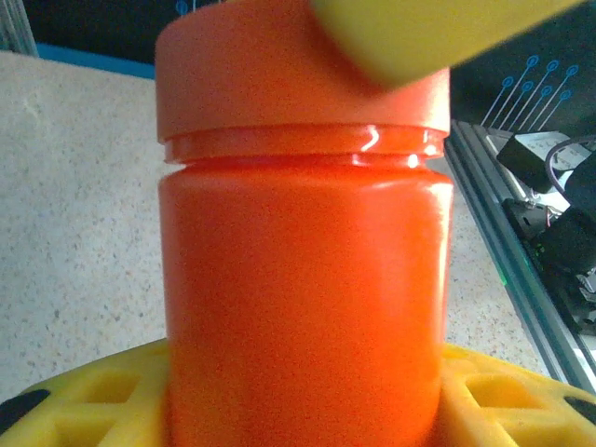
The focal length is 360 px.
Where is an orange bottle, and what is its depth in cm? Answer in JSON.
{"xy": [307, 213], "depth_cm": 4.9}
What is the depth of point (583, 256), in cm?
39.3
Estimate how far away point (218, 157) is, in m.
0.06
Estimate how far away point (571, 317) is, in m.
0.37
